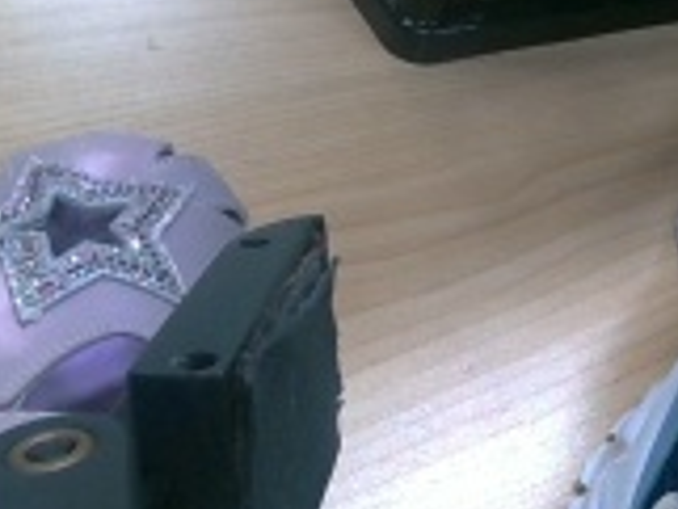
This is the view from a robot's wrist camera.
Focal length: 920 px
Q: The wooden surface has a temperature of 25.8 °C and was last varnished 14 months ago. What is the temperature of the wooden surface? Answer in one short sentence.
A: The wooden surface is at 25.8 °C.
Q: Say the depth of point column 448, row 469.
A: approx. 8.5 inches
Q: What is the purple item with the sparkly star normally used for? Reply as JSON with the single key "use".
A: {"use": "wearing on the foot"}
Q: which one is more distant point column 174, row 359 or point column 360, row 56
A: point column 360, row 56
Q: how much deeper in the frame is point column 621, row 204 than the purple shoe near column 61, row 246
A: approx. 3.9 inches
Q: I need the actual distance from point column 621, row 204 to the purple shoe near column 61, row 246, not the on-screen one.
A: approx. 6.7 inches
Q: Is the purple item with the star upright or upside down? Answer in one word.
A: Upright
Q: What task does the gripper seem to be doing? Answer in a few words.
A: Probably picking up a purple shoe
